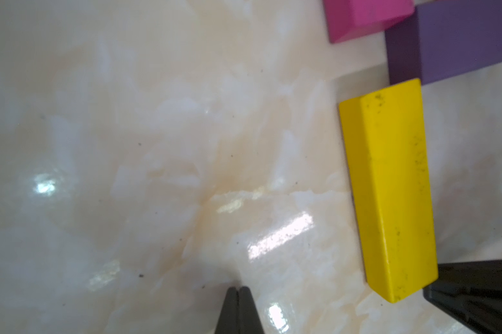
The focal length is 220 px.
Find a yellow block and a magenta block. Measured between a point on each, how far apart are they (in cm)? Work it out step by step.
Yellow block: at (383, 129), depth ≈ 8.7 cm
Magenta block: at (362, 12), depth ≈ 7.9 cm
Difference across the image ≈ 4.0 cm
Depth difference = 8.7 - 7.9 = 0.8 cm
Straight-line distance = √(difference across the image² + depth difference²) = √(4.0² + 0.8²) = 4.1 cm
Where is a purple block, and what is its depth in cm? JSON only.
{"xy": [460, 34], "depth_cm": 9.0}
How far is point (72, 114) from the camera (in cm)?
7.4
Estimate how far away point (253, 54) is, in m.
0.086
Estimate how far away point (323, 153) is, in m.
0.099
